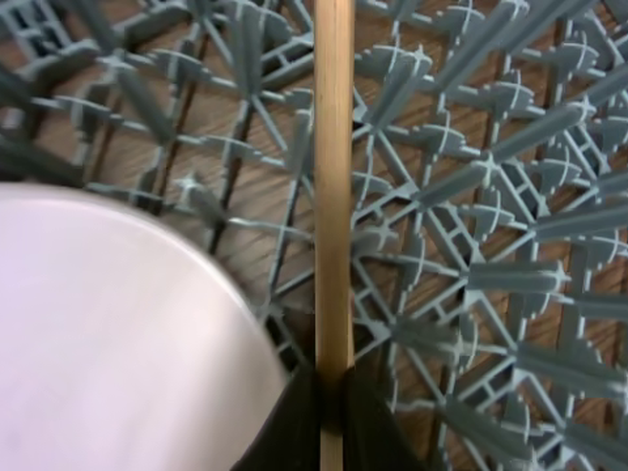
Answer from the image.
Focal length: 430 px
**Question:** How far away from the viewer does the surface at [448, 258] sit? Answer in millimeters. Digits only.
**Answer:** 250

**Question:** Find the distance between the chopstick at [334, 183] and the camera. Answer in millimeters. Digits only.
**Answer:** 82

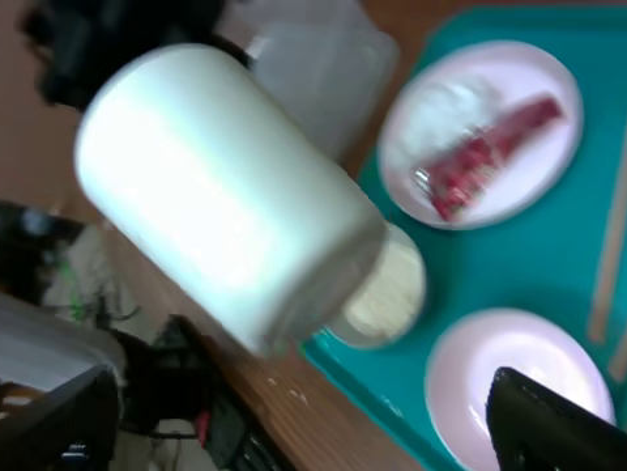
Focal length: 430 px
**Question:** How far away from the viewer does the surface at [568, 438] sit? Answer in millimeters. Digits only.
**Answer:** 69

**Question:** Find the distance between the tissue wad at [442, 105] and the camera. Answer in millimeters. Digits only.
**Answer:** 429

